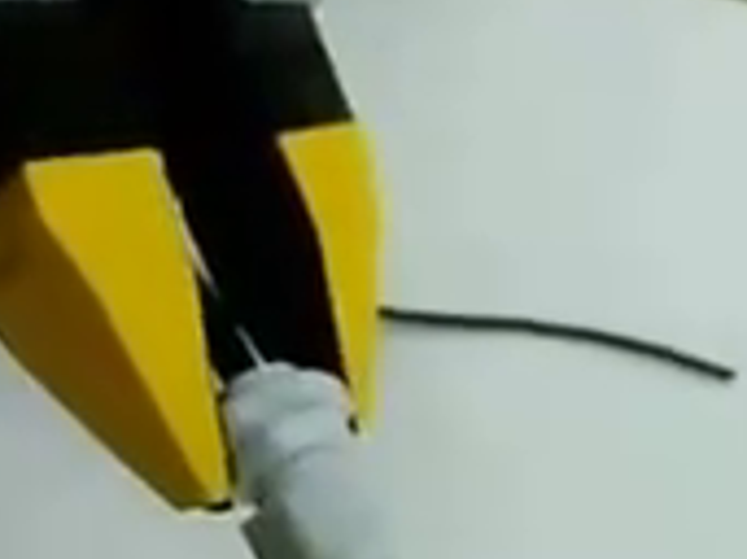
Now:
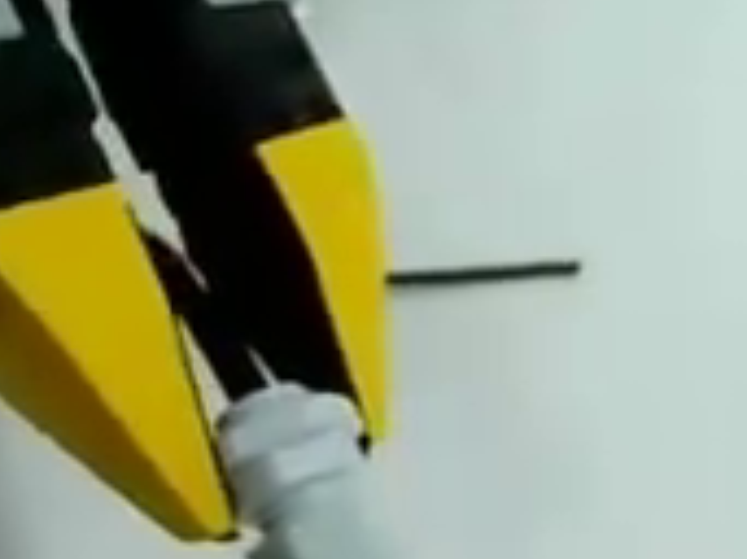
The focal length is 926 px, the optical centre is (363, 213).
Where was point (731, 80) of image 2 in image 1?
[657, 132]
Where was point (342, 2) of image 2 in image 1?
hidden
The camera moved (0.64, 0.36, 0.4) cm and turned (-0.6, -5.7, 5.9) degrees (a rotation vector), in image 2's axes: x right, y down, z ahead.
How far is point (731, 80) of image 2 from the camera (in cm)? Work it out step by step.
In image 1: (657, 132)
Lens distortion: too large to triangulate
Depth by eye ~ 56.3 cm
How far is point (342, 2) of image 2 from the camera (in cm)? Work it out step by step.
In image 1: hidden, so can't triangulate
Depth by eye ~ 54.7 cm
